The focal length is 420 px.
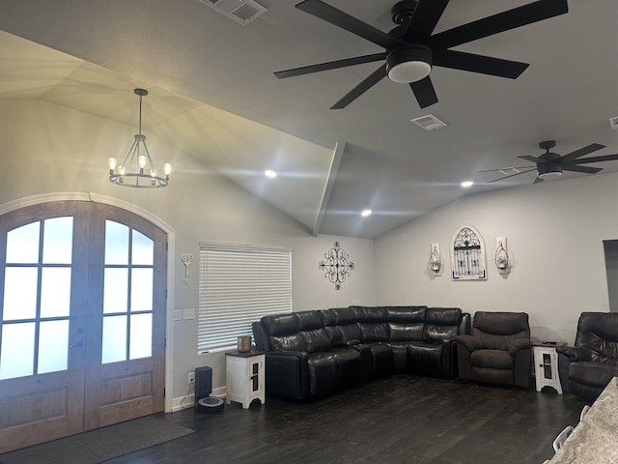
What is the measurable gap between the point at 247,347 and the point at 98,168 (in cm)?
279

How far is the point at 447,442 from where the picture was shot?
3865 millimetres

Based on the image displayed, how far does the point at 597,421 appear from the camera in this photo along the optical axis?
1806 mm

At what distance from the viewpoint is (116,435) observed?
4191mm

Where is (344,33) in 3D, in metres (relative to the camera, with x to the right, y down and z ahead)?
(0.21, -1.20, 2.51)

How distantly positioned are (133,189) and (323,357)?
3195mm

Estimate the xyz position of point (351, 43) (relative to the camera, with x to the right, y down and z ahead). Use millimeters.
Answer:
(264, -1186, 2621)

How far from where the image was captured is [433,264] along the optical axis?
7.58 metres

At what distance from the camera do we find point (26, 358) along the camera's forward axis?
402 cm

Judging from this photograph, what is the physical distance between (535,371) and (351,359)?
99.6 inches

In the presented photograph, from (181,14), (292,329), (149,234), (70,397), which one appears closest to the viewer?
(181,14)

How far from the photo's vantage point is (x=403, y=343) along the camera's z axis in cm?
693

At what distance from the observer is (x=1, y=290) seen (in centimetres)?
391

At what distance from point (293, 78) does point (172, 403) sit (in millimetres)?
3996

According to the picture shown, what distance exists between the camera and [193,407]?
5.12 metres

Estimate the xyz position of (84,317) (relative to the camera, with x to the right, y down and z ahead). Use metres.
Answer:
(-2.37, 0.90, 4.40)

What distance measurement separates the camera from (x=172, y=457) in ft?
11.9

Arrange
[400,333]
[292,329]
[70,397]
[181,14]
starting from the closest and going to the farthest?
[181,14] → [70,397] → [292,329] → [400,333]

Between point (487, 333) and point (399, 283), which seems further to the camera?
point (399, 283)

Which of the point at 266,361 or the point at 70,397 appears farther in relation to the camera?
the point at 266,361

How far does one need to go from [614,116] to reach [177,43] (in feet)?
12.8

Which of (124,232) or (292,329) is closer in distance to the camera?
(124,232)

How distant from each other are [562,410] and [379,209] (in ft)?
12.2
